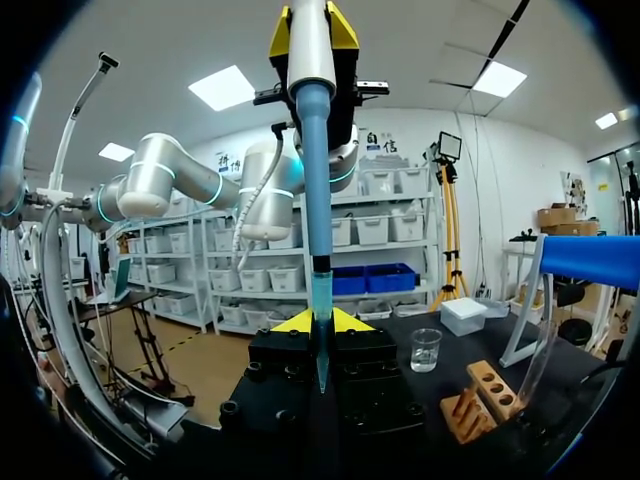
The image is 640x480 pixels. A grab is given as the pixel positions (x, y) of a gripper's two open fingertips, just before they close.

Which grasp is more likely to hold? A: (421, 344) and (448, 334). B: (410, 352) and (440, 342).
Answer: B

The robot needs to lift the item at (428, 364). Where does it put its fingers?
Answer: [[405, 346], [444, 347]]

